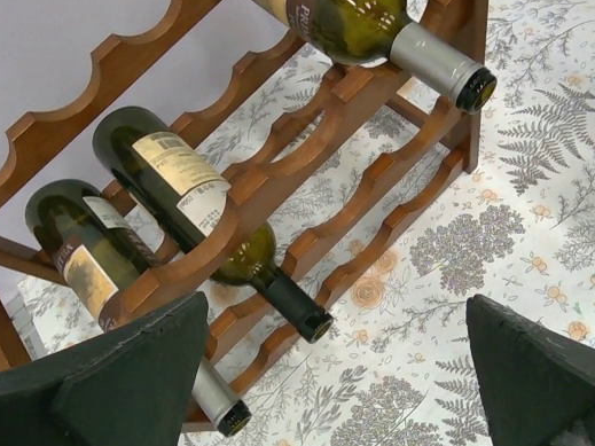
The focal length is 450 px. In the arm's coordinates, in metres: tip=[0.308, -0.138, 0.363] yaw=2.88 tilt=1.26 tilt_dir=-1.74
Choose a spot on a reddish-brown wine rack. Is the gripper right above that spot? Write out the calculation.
Reddish-brown wine rack: pixel (352, 93)
Spot straight below the gripper: (421, 388)
Offset right in the picture: about -0.014 m
Offset up in the picture: about 0.164 m
Picture right, in the arm's axes = (cos(yaw), sin(yaw)) = (cos(2.88), sin(2.88)) = (-0.966, 0.259)
Picture up, in the arm's axes = (-sin(yaw), cos(yaw)) = (-0.259, -0.966)
Move = offset right * picture right + offset up * picture up = -0.014 * (-0.966, 0.259) + 0.164 * (-0.259, -0.966) = (-0.029, -0.162) m
Target = tip + move = (0.308, -0.138) + (-0.029, -0.162) = (0.279, -0.300) m
Distance to move = sqrt((-0.029)^2 + (-0.162)^2) = 0.165 m
Lined up (within 0.02 m)? 0.165 >= 0.02, so no
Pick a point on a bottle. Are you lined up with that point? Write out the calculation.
Bottle: pixel (100, 255)
Spot straight below the gripper: (421, 388)
Offset right in the picture: about -0.257 m
Offset up in the picture: about 0.098 m
Picture right, in the arm's axes = (cos(yaw), sin(yaw)) = (cos(2.88), sin(2.88)) = (-0.966, 0.259)
Picture up, in the arm's axes = (-sin(yaw), cos(yaw)) = (-0.259, -0.966)
Move = offset right * picture right + offset up * picture up = -0.257 * (-0.966, 0.259) + 0.098 * (-0.259, -0.966) = (0.223, -0.161) m
Target = tip + move = (0.308, -0.138) + (0.223, -0.161) = (0.531, -0.299) m
Distance to move = sqrt(0.223^2 + (-0.161)^2) = 0.275 m
Lined up (within 0.02 m)? 0.275 >= 0.02, so no
